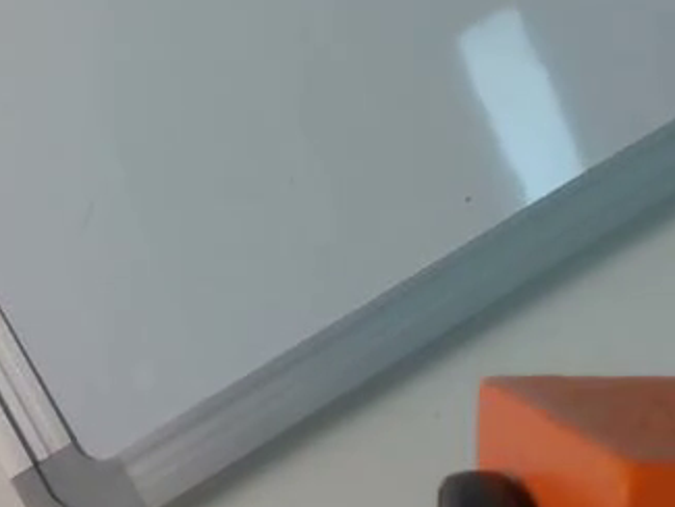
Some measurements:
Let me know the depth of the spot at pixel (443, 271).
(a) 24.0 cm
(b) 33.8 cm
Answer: b
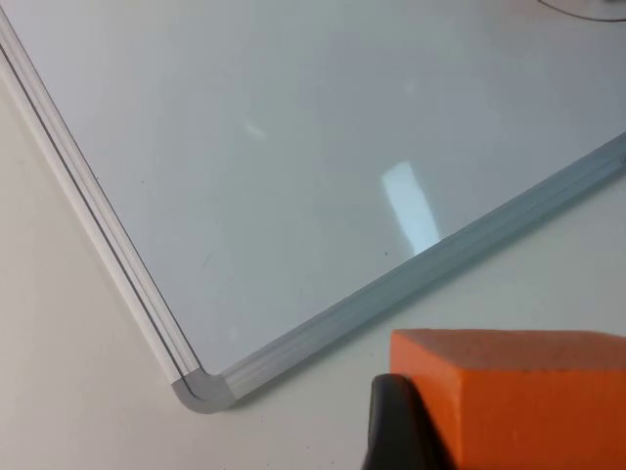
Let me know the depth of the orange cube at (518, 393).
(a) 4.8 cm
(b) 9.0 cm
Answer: b
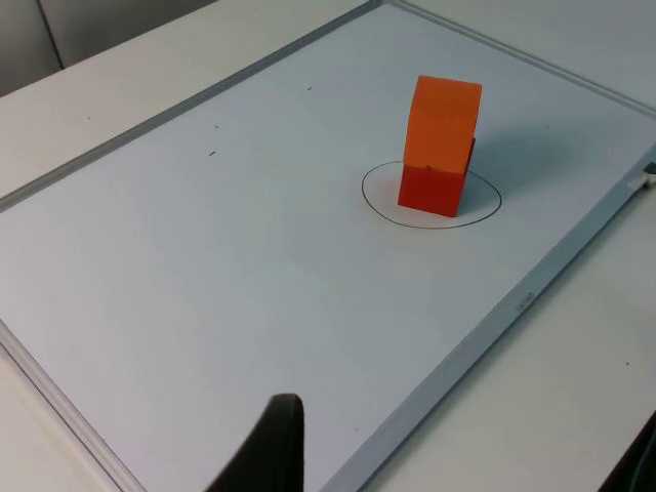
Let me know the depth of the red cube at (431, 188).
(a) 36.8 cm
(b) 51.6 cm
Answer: b
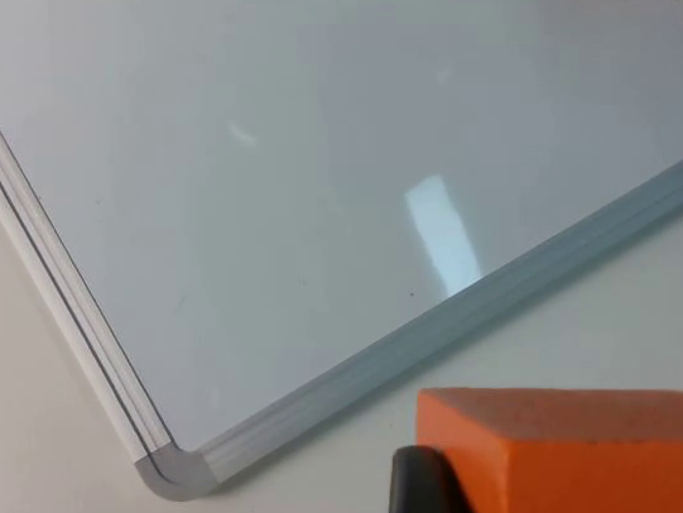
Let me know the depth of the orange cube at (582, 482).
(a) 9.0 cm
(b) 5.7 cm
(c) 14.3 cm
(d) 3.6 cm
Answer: a
